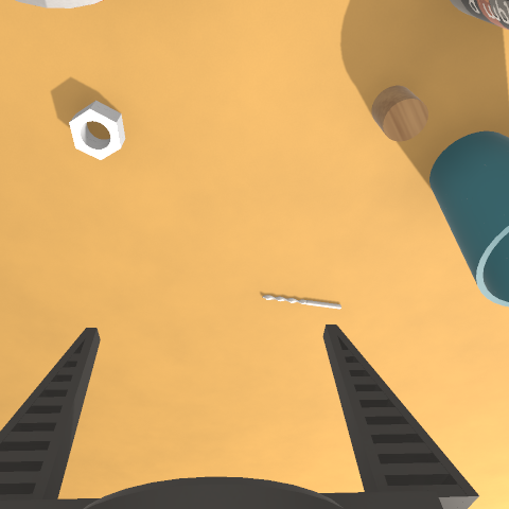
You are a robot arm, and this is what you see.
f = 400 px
Q1. How far away from the fingertips is the spot at pixel x=471, y=416?
A1. about 16.8 in

Q2. can u tell if the nut is left or right of gripper
A2. left

Q3. Teleop check — nudging the hand 4 in forward, would it still be short of the spot at pixel x=499, y=176?
A3. nope

